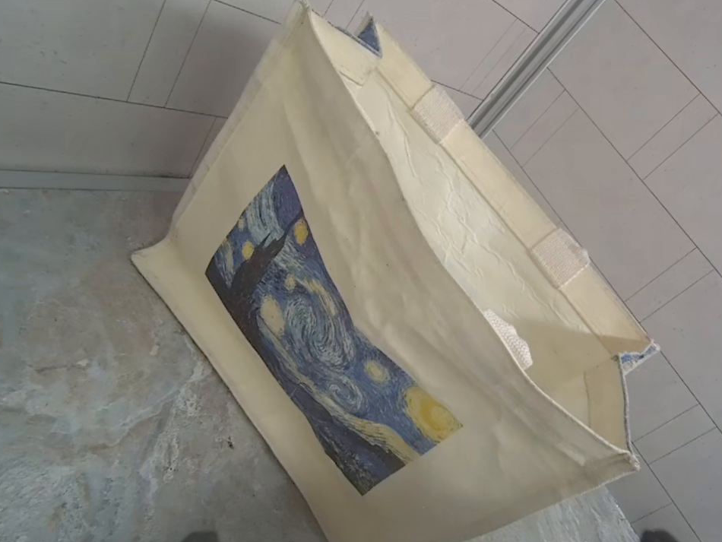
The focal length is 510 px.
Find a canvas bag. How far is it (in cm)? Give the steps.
Pixel: (415, 331)
Opposite edges: (247, 87), (534, 510)
Span in pixels = √((534 - 247)² + (510 - 87)²) = 511 px
Actual span ≈ 34.6 cm
Depth = focal length × actual span / span in pixels = 510 × 34.6 / 511 = 34.5 cm
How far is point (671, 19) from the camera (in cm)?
72.0
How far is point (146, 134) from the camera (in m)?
0.524
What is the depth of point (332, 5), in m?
0.542
